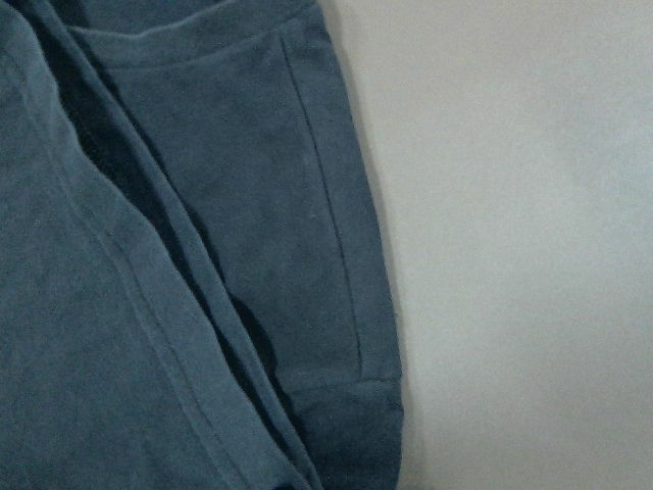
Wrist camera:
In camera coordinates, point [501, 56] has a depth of 170 mm.
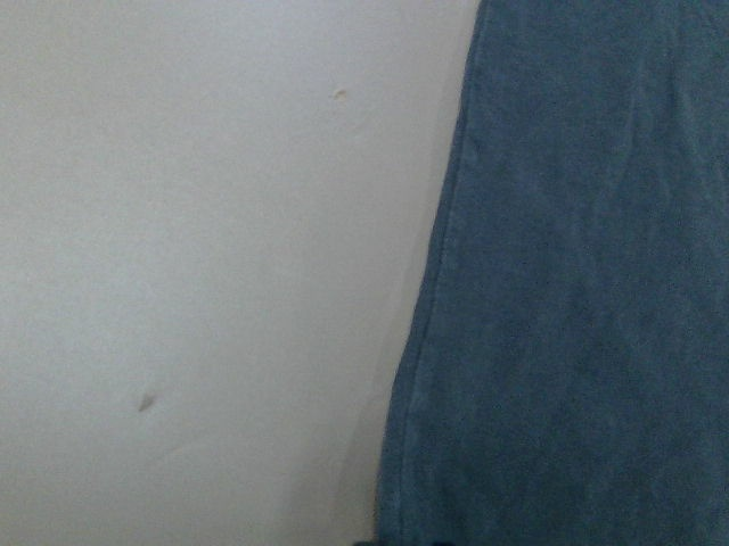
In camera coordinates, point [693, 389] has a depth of 185 mm.
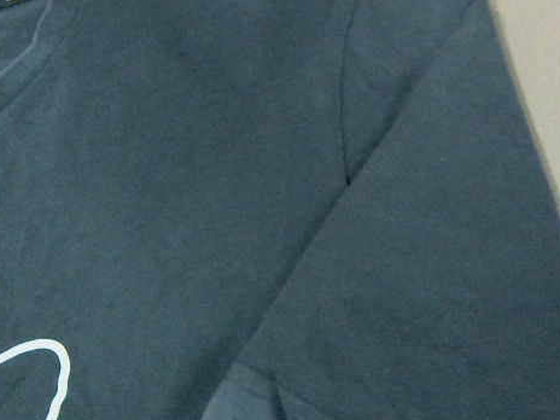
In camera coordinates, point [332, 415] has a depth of 170 mm.
